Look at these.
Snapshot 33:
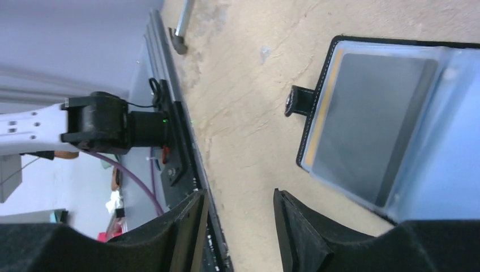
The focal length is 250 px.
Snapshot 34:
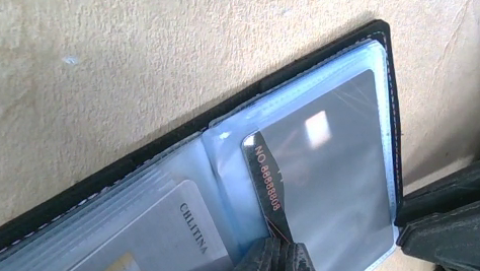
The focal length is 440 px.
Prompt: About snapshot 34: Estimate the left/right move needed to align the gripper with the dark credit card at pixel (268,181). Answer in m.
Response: 0.003 metres left

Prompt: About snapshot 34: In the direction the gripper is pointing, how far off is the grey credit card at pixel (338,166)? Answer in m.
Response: ~0.026 metres

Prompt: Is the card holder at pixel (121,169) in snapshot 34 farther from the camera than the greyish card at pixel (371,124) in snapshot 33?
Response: no

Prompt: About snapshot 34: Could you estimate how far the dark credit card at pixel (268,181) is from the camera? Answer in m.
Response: ~0.136 metres

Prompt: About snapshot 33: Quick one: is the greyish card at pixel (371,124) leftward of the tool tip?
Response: no

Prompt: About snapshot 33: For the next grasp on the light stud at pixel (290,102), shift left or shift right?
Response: right

